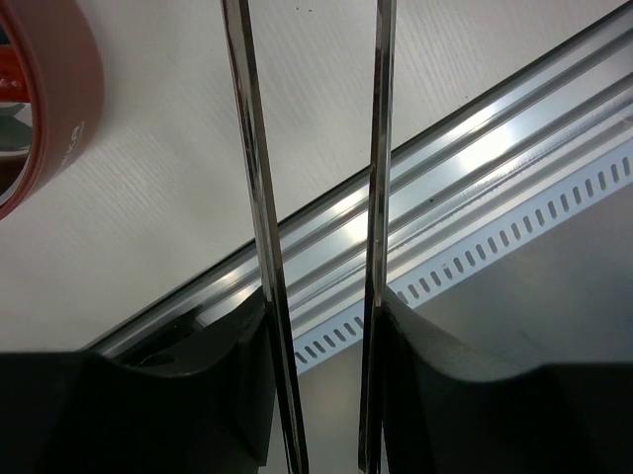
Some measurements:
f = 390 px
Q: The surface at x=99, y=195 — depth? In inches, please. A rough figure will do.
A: 10 in
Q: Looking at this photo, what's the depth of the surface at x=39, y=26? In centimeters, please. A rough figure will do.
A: 15 cm
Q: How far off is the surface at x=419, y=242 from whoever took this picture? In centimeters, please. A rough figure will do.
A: 31 cm
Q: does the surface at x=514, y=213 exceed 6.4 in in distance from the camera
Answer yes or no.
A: Yes
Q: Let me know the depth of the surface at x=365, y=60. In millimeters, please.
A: 247 mm
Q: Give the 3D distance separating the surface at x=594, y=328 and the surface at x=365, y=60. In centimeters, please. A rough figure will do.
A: 36 cm
